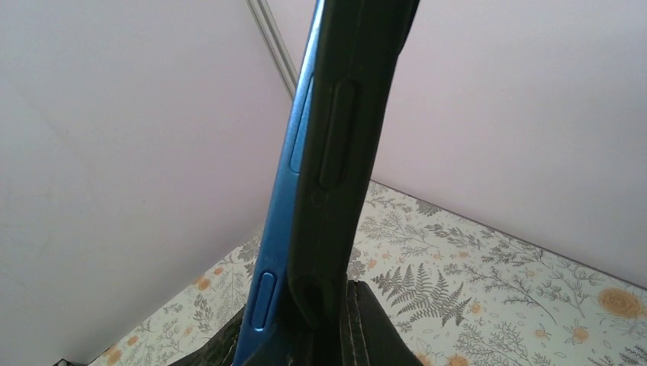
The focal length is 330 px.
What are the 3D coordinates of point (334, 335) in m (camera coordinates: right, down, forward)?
(0.002, 0.032, 0.070)

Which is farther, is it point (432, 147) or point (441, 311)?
point (432, 147)

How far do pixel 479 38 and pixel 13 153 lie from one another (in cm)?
71.5

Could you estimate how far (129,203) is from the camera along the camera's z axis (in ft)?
2.14

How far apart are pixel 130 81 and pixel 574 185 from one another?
28.11 inches

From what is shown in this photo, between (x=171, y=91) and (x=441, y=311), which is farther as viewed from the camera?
(x=171, y=91)

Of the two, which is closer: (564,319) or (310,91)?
(310,91)

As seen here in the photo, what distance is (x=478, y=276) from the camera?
49.4 centimetres

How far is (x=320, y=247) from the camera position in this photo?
0.204 feet

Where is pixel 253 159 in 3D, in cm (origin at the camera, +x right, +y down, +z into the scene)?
(-17.0, -6.3, 78.5)

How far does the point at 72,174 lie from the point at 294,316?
26.92 inches

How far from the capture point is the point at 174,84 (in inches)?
25.02

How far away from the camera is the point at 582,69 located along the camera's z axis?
315mm

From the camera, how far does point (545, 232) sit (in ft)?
1.57

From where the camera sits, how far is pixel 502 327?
16.75 inches

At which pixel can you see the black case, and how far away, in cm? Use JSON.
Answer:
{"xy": [336, 152], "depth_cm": 5.6}

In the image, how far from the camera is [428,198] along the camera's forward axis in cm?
65.7
